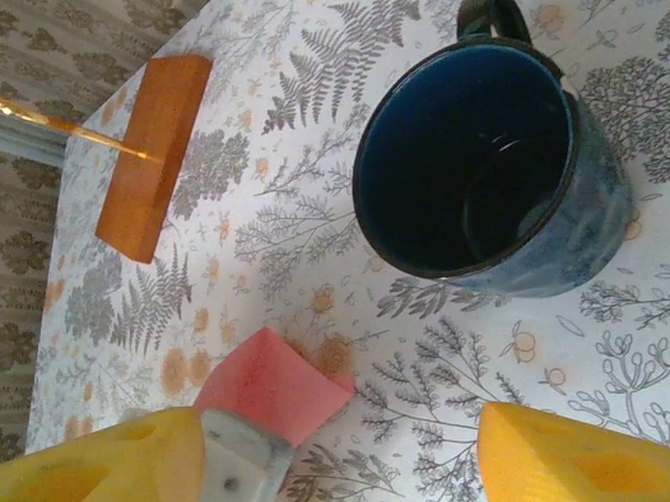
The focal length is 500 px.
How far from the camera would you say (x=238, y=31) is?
0.46 meters

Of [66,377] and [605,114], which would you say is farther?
[66,377]

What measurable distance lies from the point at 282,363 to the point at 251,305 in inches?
2.66

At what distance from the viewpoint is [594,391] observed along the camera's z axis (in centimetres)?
20.7

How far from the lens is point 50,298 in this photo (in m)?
0.68

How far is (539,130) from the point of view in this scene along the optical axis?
0.748 feet

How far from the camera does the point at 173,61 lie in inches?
20.14

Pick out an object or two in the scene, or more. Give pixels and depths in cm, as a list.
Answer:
- mug (484, 177): 25.0 cm

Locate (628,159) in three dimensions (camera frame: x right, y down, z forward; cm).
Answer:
(12.8, -4.0, 21.5)

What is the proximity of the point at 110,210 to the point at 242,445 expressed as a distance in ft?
1.38

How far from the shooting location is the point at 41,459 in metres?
0.07

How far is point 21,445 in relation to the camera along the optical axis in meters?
0.69

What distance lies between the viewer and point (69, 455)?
72 millimetres

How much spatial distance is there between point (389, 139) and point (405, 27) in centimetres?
14.8

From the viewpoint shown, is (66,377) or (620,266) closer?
(620,266)

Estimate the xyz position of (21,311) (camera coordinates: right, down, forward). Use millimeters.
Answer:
(-464, 89, 730)

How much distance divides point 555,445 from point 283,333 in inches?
11.08

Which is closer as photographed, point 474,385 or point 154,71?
point 474,385
